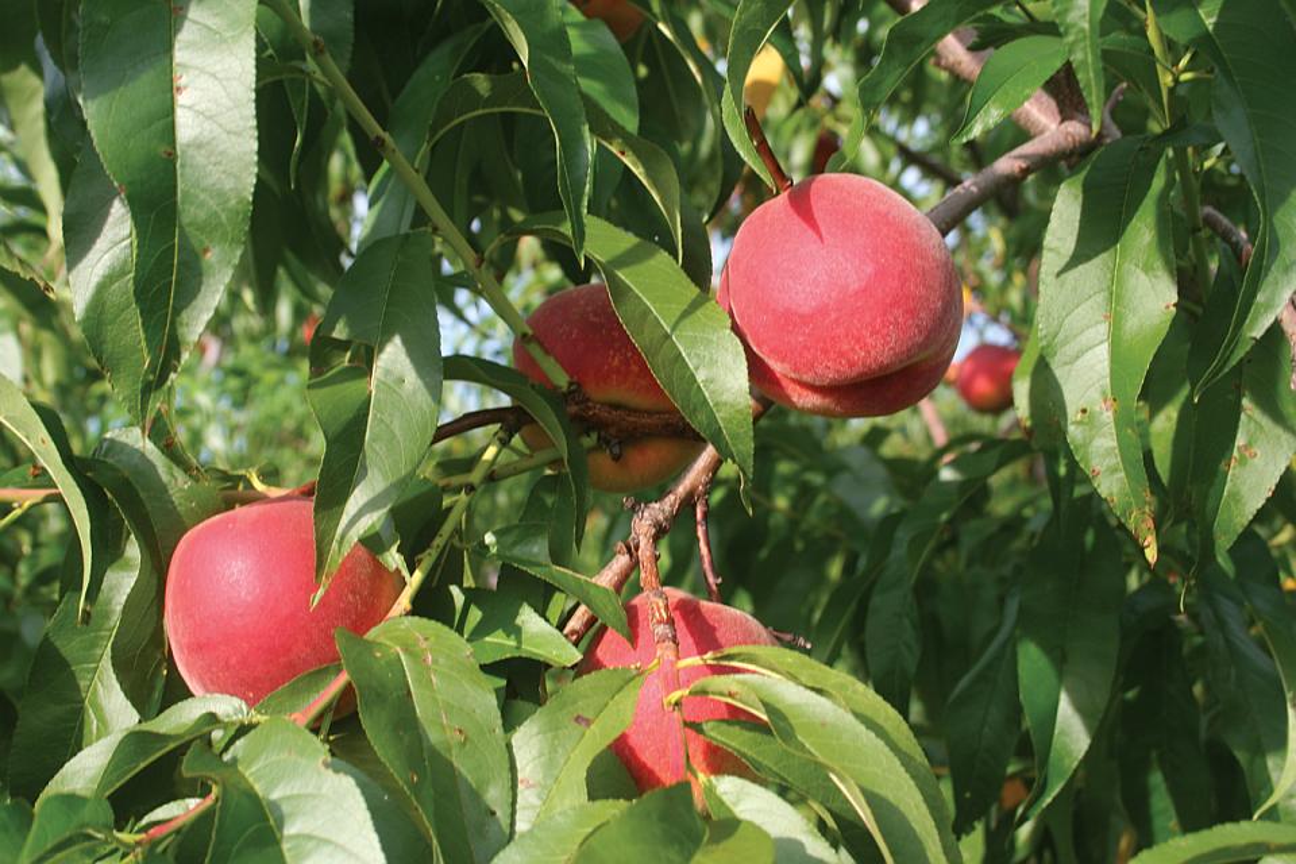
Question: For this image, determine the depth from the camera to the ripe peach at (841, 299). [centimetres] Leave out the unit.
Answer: 61.6

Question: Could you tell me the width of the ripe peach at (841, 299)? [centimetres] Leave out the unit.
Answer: 7.4

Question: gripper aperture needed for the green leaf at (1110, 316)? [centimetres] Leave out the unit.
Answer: 3.9

